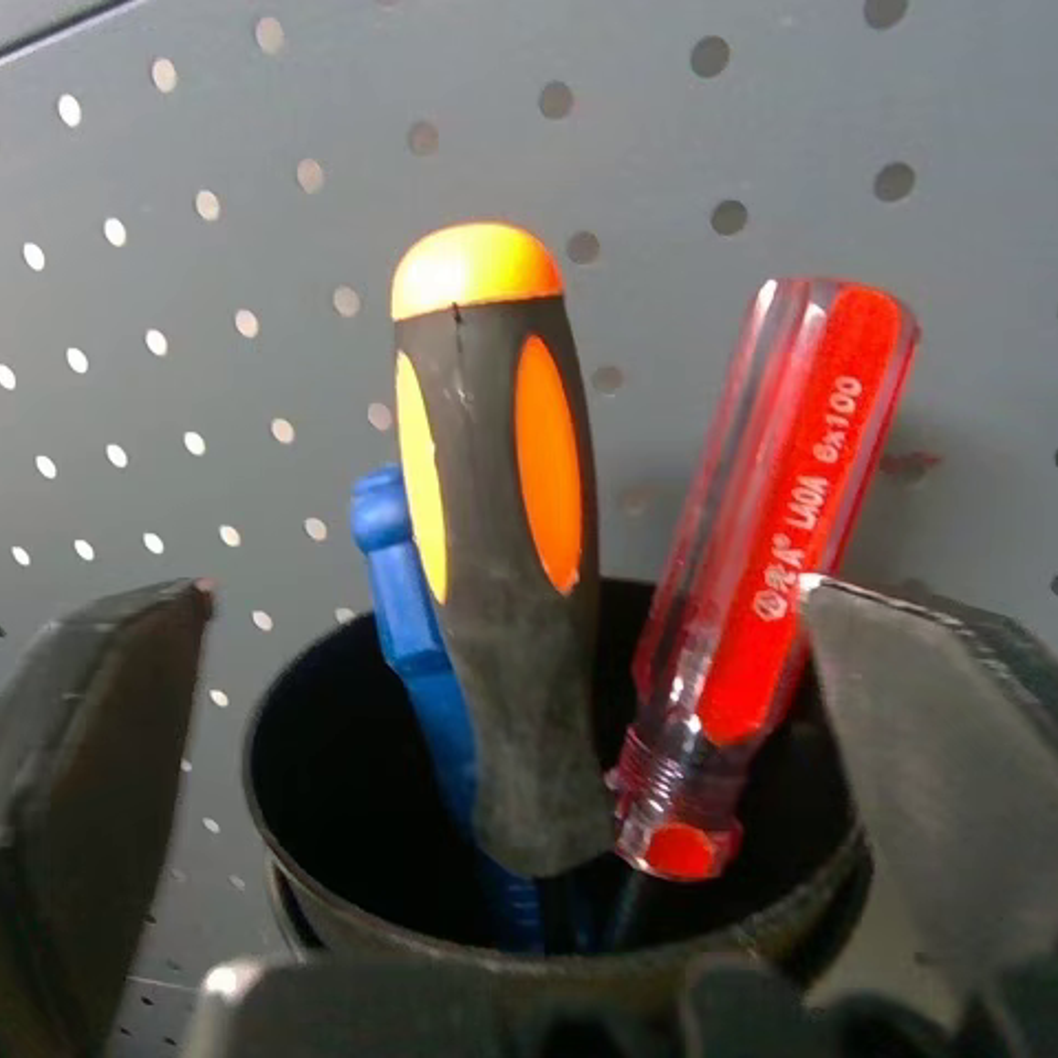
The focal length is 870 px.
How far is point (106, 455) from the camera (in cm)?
21.9
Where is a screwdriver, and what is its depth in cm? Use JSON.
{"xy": [823, 353], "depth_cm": 10.9}
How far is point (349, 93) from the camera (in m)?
0.158
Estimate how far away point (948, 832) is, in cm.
7.6
